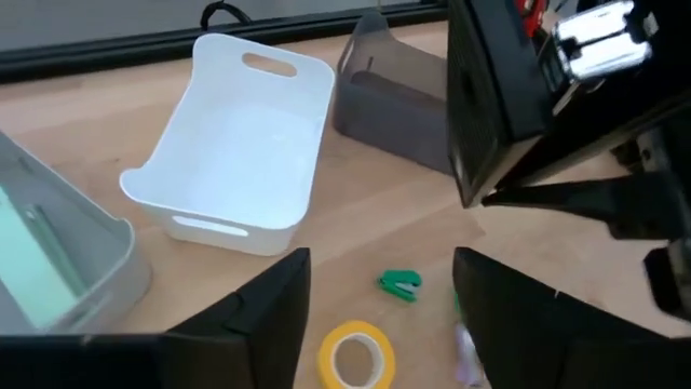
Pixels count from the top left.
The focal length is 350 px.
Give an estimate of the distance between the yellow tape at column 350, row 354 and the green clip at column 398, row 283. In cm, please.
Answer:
~7.7 centimetres.
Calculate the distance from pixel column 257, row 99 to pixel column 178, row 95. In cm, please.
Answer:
~9.0 centimetres.
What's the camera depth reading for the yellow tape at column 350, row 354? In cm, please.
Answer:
~29.9 centimetres.
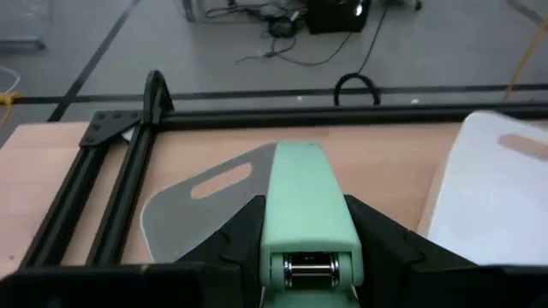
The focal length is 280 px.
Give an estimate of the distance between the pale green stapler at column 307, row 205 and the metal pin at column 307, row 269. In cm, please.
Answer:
~2.3 centimetres.
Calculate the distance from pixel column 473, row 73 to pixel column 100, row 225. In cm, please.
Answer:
~243.5 centimetres.
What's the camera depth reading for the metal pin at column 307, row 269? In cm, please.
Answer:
~7.4 centimetres.
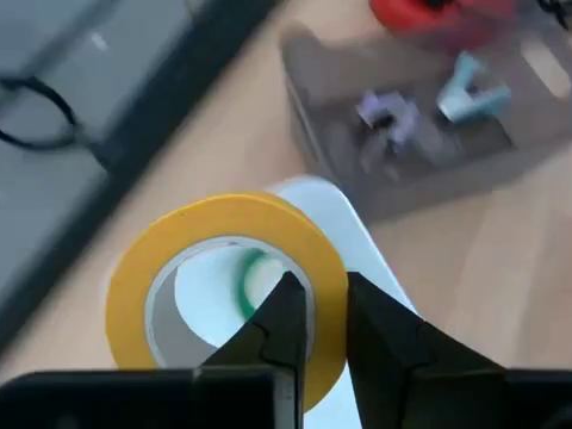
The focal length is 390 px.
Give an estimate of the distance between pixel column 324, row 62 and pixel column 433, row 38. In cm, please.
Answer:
~9.9 centimetres.
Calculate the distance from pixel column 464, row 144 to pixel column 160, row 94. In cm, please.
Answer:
~26.3 centimetres.
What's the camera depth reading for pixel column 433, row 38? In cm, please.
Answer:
~32.2 centimetres.
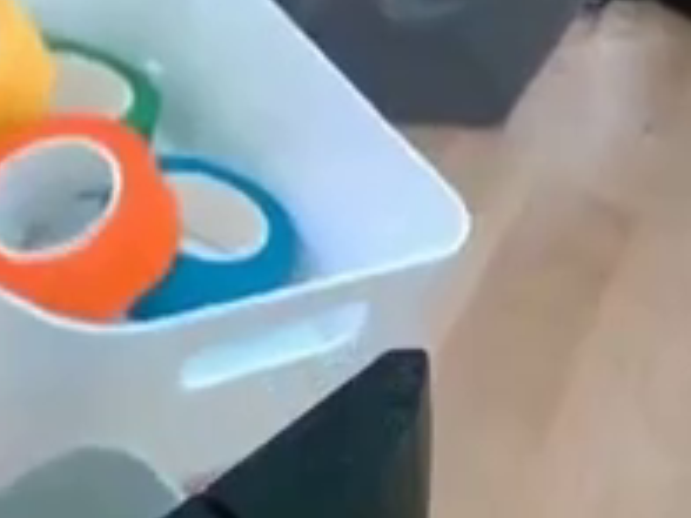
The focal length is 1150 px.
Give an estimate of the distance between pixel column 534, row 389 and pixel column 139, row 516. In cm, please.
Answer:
~20.5 centimetres.
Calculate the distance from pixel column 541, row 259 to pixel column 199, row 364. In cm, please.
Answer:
~22.0 centimetres.
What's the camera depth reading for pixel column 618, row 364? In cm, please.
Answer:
~43.6 centimetres.
